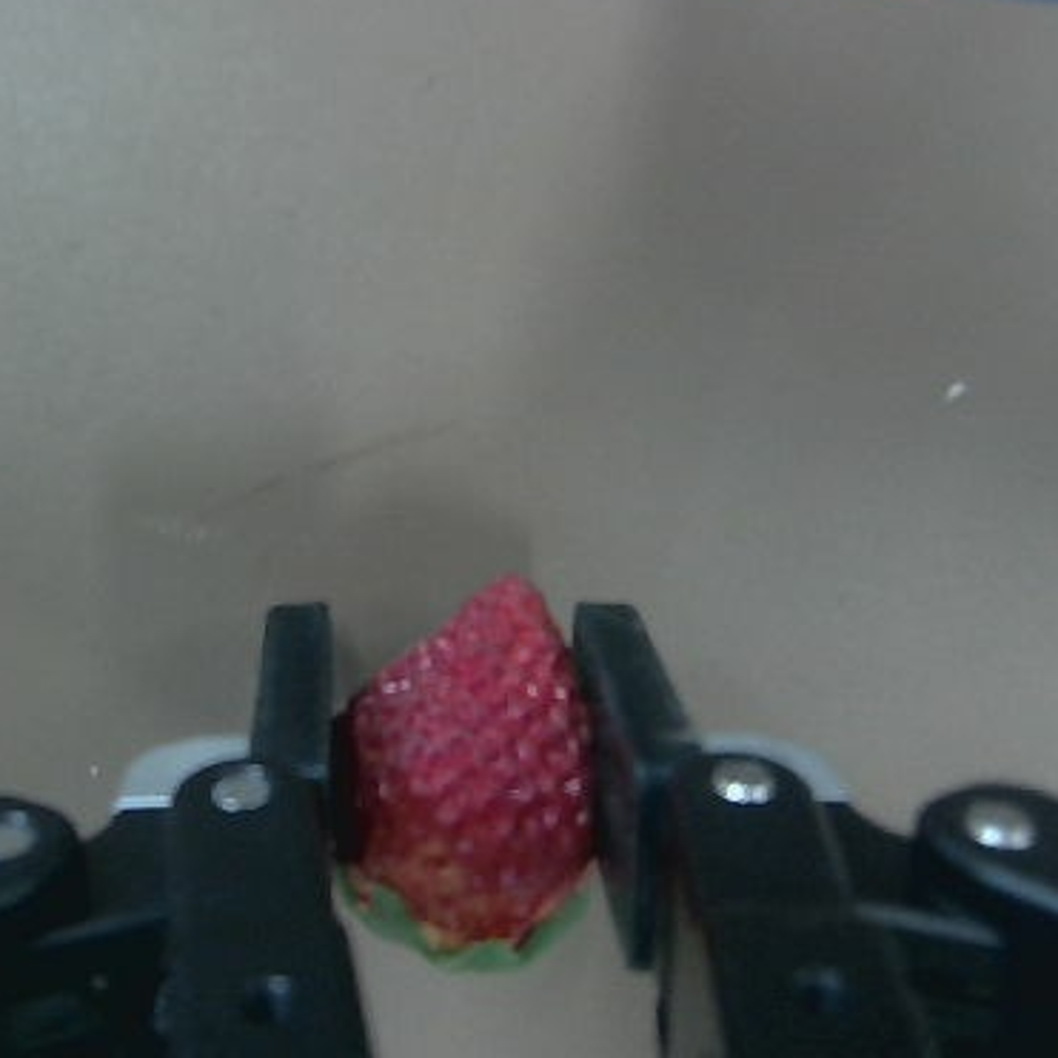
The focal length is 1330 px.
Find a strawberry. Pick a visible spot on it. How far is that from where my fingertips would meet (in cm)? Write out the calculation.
Where the fingertips would meet: pixel (456, 692), depth ≈ 15.9 cm
Strawberry: pixel (471, 728), depth ≈ 13.2 cm
Ahead = object depth - fingertip depth = 13.2 - 15.9 = -2.7 cm
Right of the fingertips ≈ 0.0 cm
Down from the fingertips ≈ -0.3 cm
Distance = sqrt(ahead^2 + right^2 + down^2) = sqrt((-2.7)^2 + 0.0^2 + (-0.3)^2) = 2.7 cm
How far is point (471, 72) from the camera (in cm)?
13.9
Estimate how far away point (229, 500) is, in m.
0.153
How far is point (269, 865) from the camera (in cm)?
9.5
